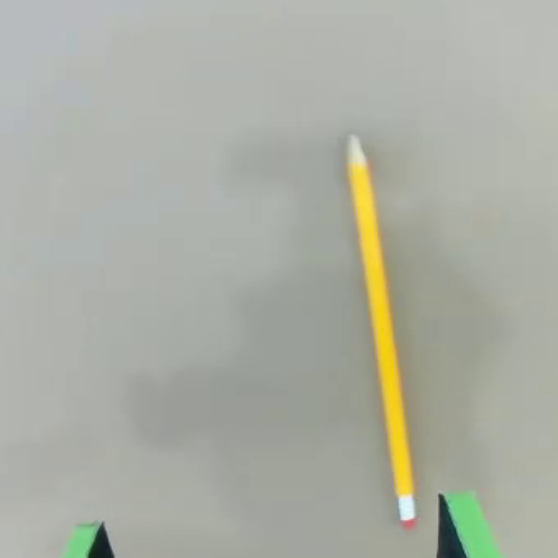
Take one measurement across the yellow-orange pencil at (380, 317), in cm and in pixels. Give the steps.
Physical size: about 18.5 cm
Endpoints: (354, 134), (411, 526)
Apparent size = sqrt((411 - 354)^2 + (526 - 134)^2) = 396 px
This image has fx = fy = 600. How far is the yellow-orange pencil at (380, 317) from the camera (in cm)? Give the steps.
Depth = focal length * physical size / apparent size = 600 * 18.5 / 396 = 28.0 cm
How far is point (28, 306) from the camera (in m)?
0.288
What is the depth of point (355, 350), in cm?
26.9
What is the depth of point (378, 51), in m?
0.246
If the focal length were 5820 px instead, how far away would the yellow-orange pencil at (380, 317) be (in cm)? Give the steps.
Depth = focal length * physical size / apparent size = 5820 * 18.5 / 396 = 271.9 cm
